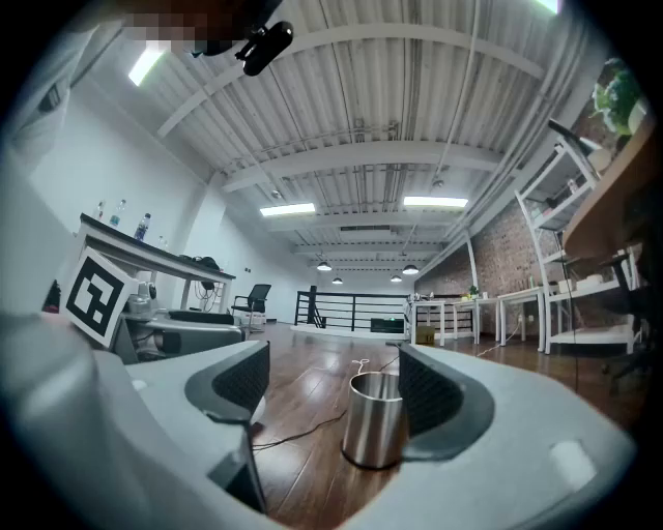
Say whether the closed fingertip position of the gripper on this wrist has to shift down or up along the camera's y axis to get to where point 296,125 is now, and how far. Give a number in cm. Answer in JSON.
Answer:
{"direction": "up", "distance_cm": 210.0}

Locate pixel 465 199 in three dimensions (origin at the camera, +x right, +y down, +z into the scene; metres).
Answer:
(2.275, -1.150, 2.106)

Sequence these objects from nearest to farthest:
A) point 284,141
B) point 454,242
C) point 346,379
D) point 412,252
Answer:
point 346,379, point 284,141, point 454,242, point 412,252

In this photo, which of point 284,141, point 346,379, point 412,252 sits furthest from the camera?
point 412,252

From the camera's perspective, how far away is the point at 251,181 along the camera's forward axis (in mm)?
2417

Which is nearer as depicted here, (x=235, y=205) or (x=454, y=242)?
(x=235, y=205)

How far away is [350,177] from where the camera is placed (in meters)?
2.742

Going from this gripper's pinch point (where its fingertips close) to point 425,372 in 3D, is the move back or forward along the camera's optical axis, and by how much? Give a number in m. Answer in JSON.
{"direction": "back", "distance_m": 0.048}

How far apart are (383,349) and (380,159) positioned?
282.1cm

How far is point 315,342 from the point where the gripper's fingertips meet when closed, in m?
2.642

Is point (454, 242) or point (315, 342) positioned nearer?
point (315, 342)

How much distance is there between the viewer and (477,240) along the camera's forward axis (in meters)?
2.925

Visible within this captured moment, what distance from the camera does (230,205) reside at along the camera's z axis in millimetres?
2892

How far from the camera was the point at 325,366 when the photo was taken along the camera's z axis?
132.8 centimetres

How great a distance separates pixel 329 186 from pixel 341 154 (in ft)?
3.286

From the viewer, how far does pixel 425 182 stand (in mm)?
2605

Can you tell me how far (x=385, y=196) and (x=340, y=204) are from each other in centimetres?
107.2

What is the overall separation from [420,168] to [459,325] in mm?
3536

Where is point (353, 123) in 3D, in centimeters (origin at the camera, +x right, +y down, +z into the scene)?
(26.8, -202.8, 175.4)

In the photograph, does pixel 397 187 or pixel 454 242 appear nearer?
pixel 397 187

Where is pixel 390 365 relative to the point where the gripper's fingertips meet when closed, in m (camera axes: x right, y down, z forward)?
(0.576, 0.992, 1.284)

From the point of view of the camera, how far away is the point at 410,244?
5083 mm

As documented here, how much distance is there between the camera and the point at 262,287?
3.025 meters

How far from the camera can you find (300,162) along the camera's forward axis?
2.161 m

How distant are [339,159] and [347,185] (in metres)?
0.939

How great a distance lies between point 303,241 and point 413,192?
3913 mm

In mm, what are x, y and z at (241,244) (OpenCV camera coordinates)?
(-2292, -501, 3468)
